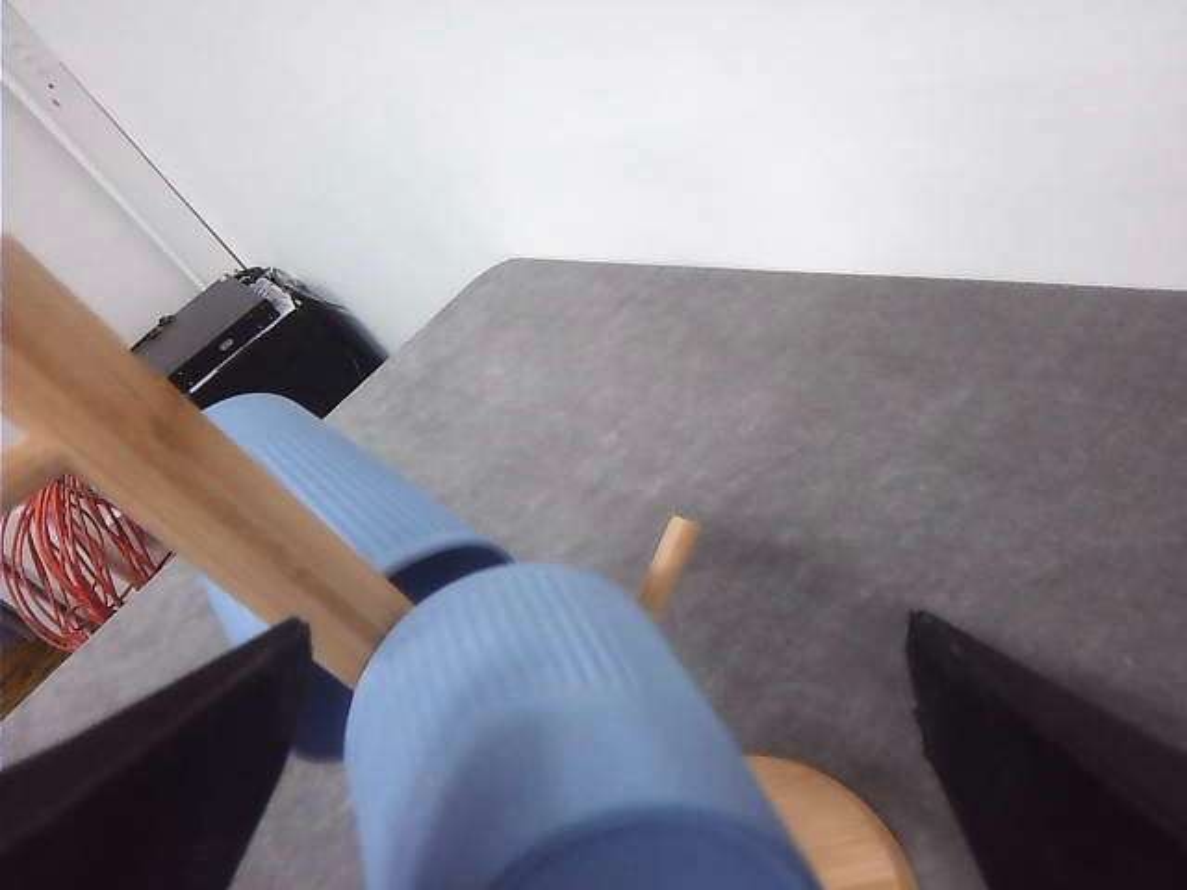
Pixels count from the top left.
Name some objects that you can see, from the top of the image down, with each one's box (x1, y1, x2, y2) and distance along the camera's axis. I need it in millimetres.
blue cup: [204, 393, 510, 760], 231 mm
blue cup: [345, 566, 818, 890], 147 mm

